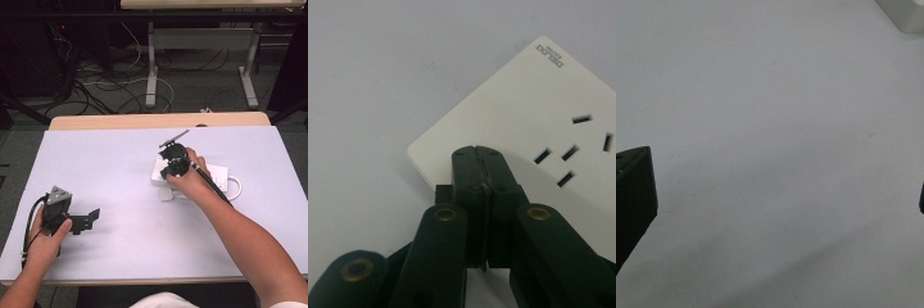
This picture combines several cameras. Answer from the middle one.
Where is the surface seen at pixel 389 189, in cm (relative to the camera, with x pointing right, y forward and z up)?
(-3.7, 14.2, -1.8)

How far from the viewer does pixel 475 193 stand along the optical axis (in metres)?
0.076

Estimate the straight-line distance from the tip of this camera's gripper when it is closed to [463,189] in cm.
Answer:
3.6

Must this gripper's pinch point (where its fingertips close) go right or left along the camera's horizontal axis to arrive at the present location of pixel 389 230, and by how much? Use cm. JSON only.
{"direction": "left", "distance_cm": 4.0}

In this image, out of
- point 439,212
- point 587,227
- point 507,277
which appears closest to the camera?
point 439,212

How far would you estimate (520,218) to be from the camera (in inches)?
2.80

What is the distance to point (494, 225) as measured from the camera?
3.00 inches

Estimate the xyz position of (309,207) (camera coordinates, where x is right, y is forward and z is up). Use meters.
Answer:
(-0.081, 0.144, -0.028)

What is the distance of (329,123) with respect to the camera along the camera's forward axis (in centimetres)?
15.7

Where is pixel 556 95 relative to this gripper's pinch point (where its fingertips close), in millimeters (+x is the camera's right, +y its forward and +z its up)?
(35, 6, 33)

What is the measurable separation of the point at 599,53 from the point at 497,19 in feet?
0.197

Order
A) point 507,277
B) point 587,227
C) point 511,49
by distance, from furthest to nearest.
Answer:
point 511,49
point 507,277
point 587,227

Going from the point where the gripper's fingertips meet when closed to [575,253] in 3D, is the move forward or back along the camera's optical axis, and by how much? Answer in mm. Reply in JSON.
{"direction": "back", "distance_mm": 53}

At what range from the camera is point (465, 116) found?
0.121 m

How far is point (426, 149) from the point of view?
119 mm

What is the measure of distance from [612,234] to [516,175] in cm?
3.9

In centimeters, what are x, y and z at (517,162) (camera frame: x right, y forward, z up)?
(2.2, 11.2, -0.3)

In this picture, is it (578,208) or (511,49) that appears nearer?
(578,208)

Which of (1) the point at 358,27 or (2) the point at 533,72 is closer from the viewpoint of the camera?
(2) the point at 533,72

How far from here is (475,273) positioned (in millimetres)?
120

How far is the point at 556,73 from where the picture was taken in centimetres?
12.1

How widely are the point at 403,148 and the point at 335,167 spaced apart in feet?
0.129

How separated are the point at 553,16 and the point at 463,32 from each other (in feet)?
0.171

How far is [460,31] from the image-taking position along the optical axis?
166 millimetres

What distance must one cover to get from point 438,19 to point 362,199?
0.116 meters

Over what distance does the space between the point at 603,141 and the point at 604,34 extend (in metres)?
0.078

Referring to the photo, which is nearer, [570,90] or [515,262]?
[515,262]
